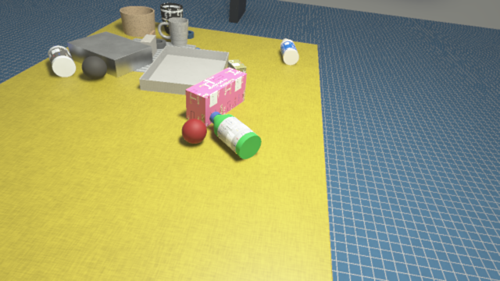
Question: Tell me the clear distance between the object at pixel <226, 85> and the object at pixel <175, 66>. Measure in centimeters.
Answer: 0.7 cm

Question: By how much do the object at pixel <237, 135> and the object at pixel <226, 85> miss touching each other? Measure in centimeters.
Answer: 1.1 cm

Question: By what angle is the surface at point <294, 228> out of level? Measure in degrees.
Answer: 0 deg

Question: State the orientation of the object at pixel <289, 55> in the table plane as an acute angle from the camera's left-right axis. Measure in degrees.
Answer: 88 deg

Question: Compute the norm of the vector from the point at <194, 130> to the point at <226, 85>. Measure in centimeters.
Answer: 16.8 cm

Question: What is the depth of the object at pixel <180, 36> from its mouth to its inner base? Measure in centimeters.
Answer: 8.6 cm

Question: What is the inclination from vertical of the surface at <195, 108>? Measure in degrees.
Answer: 0 deg

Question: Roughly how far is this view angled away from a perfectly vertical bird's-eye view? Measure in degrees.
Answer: 54 deg

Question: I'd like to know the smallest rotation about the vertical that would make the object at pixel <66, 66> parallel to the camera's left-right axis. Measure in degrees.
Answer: 57 deg

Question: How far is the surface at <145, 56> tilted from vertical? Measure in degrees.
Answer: 0 deg

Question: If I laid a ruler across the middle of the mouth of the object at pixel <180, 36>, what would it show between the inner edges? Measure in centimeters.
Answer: 6.9 cm

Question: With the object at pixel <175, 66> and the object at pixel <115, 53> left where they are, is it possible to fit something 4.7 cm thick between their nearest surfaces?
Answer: No

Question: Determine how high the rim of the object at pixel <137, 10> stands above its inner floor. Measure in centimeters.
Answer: 8.1 cm

